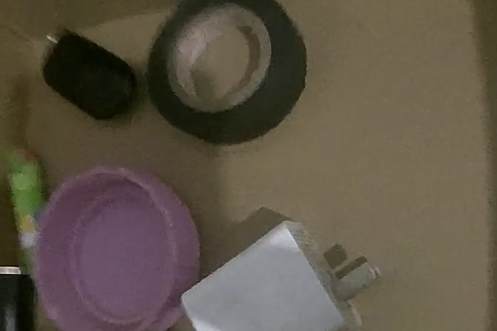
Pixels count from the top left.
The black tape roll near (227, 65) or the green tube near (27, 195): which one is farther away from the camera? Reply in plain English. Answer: Looking at the black tape roll near (227, 65) and the green tube near (27, 195), the one further back is the green tube.
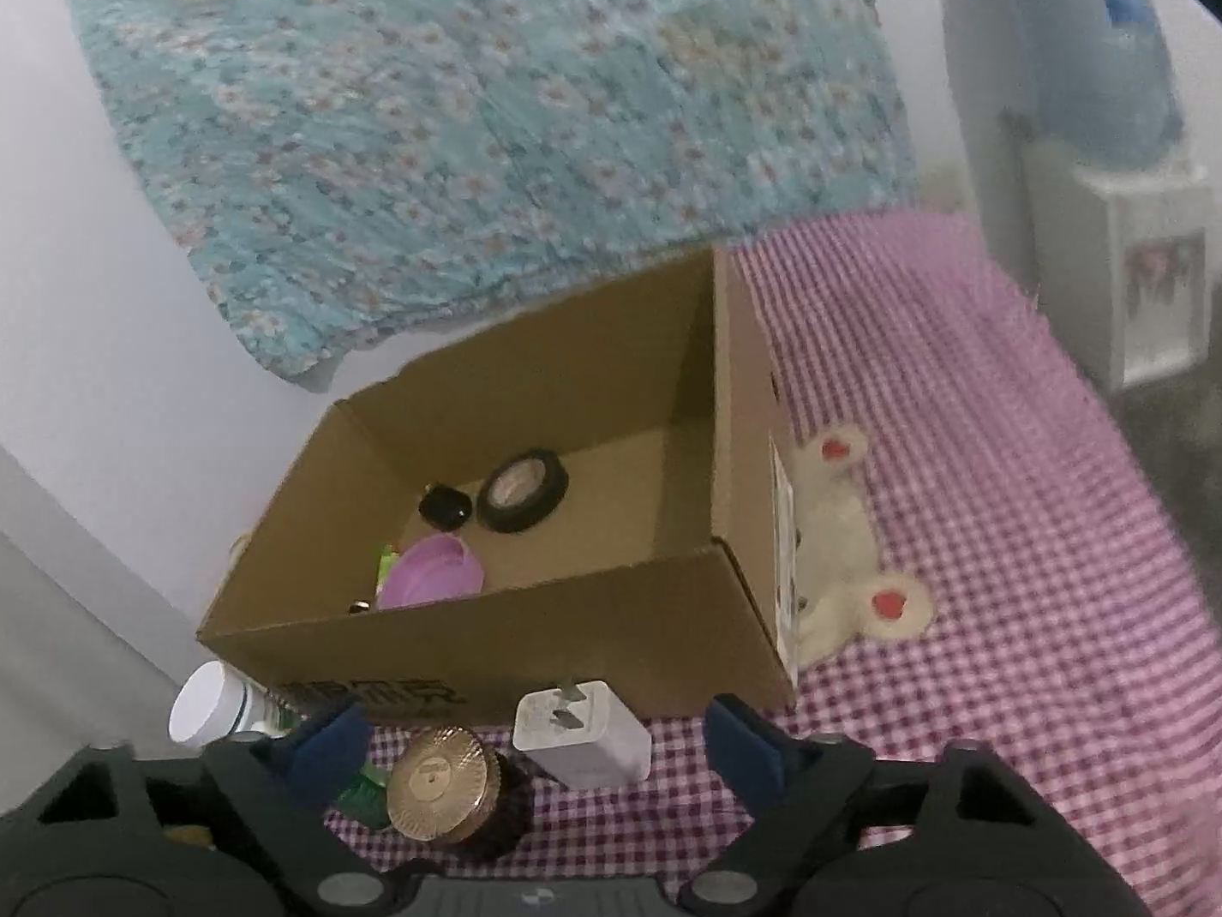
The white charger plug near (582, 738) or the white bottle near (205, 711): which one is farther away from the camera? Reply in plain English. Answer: Looking at the white charger plug near (582, 738) and the white bottle near (205, 711), the one further back is the white bottle.
